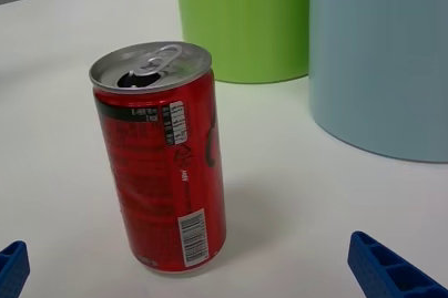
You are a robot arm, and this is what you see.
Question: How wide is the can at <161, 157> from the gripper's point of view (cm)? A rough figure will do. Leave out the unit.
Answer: 5

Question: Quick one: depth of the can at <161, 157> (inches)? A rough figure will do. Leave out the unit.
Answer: 7

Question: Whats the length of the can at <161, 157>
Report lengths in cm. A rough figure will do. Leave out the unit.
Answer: 11

